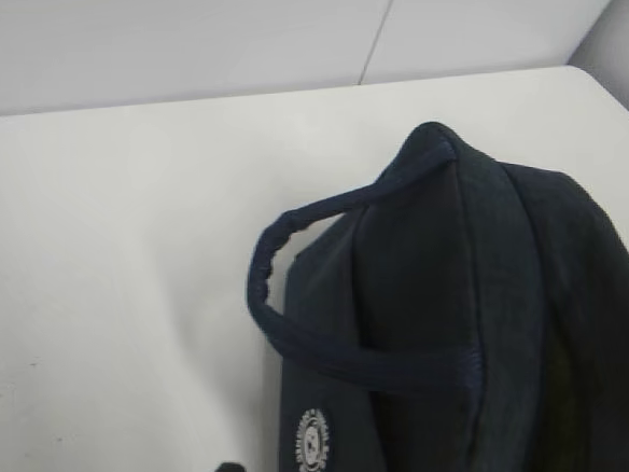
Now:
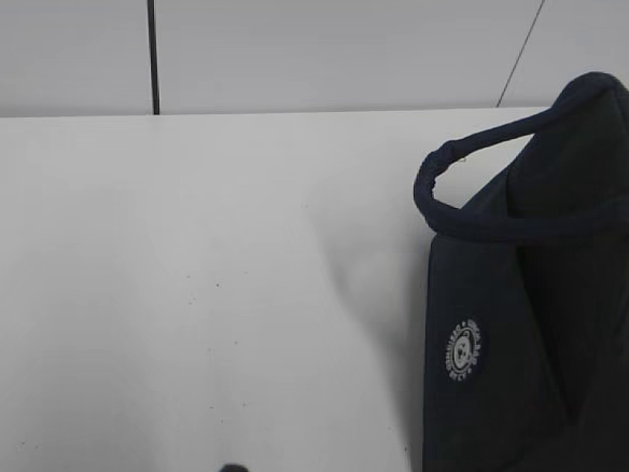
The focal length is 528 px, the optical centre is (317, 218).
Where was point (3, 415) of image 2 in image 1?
out of view
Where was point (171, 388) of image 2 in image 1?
out of view
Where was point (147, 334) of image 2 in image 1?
out of view
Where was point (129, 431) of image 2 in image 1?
out of view
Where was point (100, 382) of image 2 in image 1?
out of view
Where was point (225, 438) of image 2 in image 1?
out of view
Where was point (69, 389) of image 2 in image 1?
out of view
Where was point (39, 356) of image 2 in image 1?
out of view
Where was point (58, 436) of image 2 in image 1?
out of view
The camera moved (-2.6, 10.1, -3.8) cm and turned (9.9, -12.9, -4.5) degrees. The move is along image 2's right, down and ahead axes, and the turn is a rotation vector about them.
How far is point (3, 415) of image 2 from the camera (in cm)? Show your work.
In image 1: out of view, so can't triangulate
Depth ≈ 22.3 cm
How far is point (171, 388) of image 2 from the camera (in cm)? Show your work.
In image 1: out of view, so can't triangulate
Depth ≈ 24.2 cm
